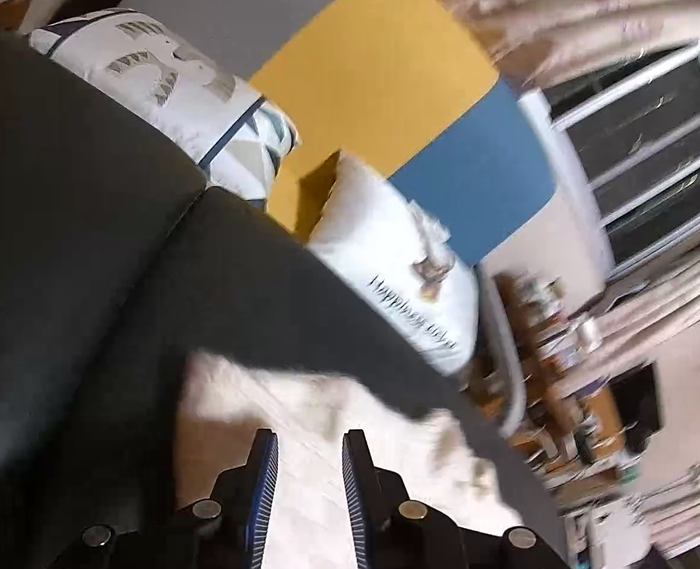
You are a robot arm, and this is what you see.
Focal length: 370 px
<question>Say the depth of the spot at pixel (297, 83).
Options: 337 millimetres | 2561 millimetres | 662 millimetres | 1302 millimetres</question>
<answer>662 millimetres</answer>
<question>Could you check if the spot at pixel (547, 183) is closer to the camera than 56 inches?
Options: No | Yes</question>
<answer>Yes</answer>
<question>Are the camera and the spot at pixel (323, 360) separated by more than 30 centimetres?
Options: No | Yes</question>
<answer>No</answer>
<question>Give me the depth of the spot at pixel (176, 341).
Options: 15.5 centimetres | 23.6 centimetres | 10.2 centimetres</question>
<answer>15.5 centimetres</answer>
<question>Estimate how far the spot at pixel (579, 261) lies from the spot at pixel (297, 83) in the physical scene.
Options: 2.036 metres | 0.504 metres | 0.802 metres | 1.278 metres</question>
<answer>1.278 metres</answer>
